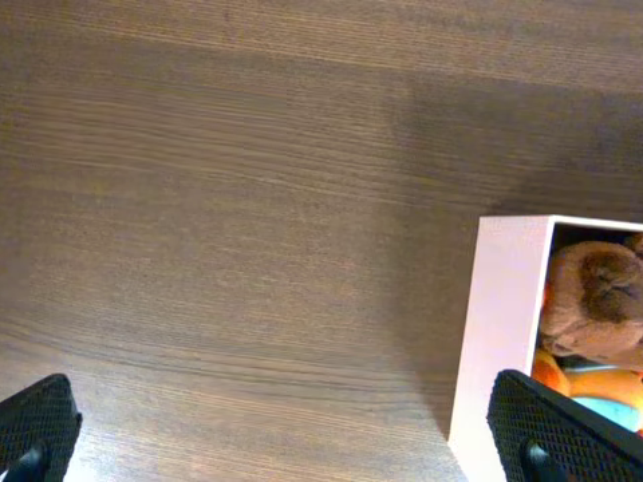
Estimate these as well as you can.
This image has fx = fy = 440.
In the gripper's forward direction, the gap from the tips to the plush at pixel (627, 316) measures 129 millimetres.
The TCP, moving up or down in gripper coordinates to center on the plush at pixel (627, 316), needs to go 72 millimetres down.
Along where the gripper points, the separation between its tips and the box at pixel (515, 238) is 179 millimetres.
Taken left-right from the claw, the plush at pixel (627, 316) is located 190 millimetres to the right.
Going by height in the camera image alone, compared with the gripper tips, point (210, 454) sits lower.
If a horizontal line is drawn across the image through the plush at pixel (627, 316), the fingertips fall below it.
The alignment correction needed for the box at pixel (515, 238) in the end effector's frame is 143 millimetres to the right and 48 millimetres down.
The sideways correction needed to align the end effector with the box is 143 millimetres to the right.
